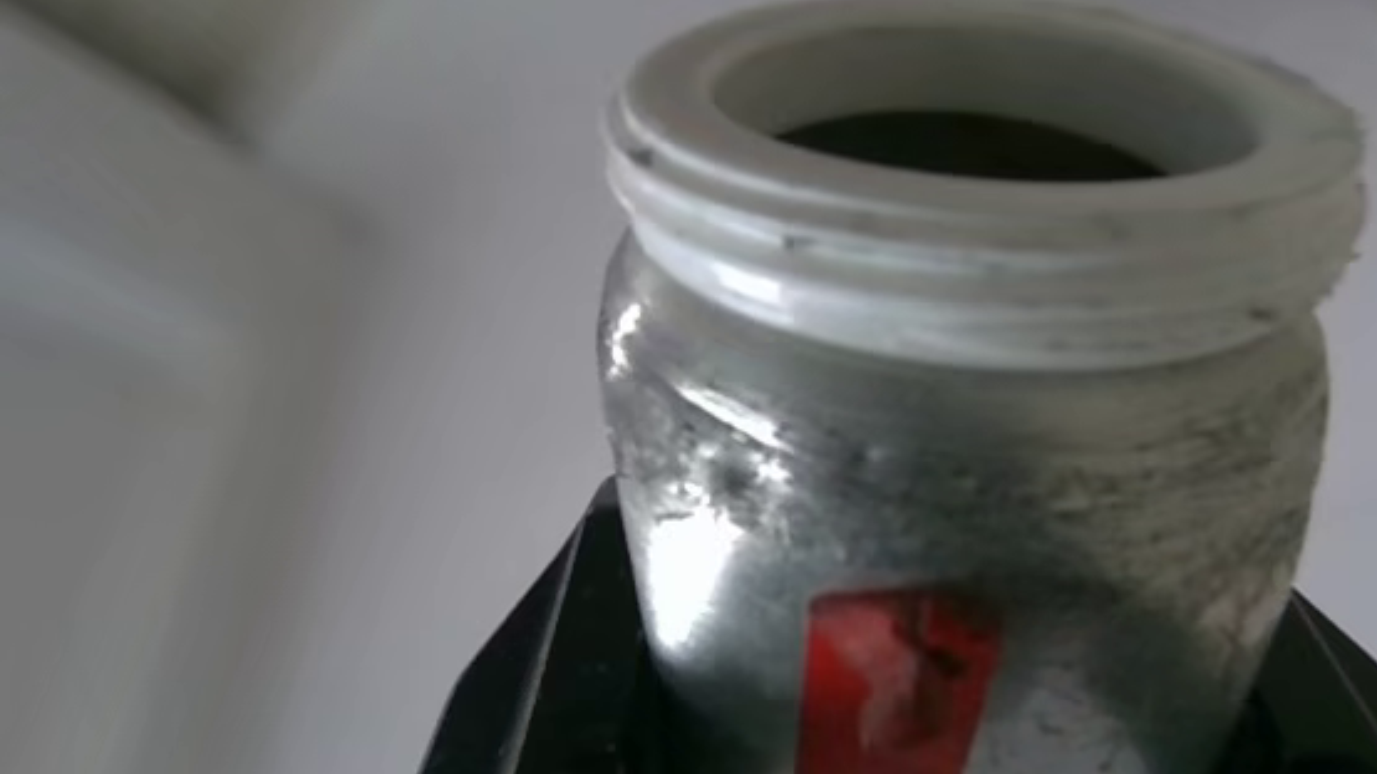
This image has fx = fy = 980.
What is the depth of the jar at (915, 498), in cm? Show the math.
Actual size: about 4.3 cm
Opposite edges: (619, 487), (1306, 513)
Apparent size = sqrt((1306 - 619)^2 + (513 - 487)^2) = 687 px
Depth = focal length * actual size / apparent size = 980 * 4.3 / 687 = 6.1 cm
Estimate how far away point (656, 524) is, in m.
0.061
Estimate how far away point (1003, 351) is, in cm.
5.2
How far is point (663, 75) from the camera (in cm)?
6.2
